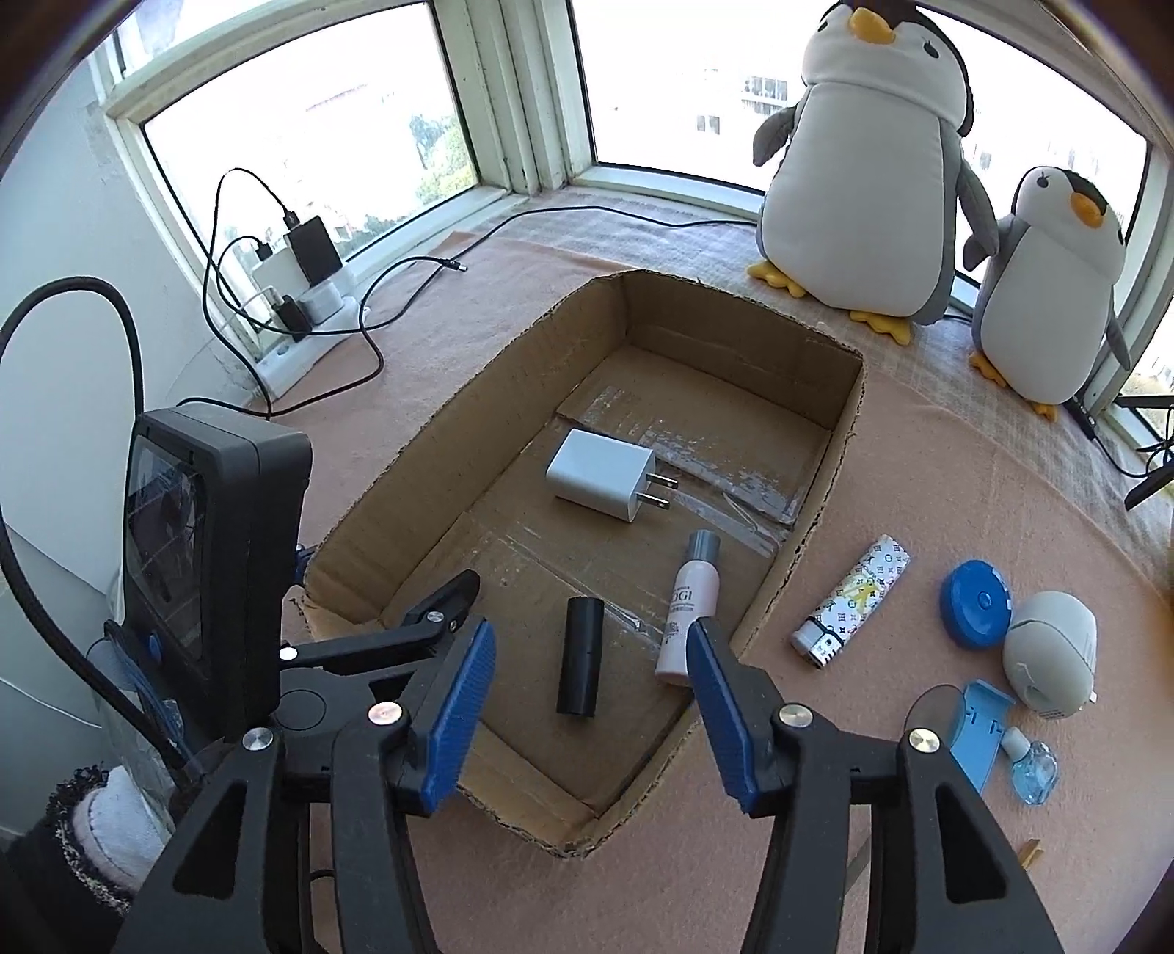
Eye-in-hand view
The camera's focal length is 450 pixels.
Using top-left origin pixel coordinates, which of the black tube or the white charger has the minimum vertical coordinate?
The white charger.
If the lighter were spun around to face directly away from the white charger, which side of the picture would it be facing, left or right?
Right.
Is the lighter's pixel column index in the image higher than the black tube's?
Yes.
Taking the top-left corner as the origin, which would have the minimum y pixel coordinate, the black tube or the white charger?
The white charger.
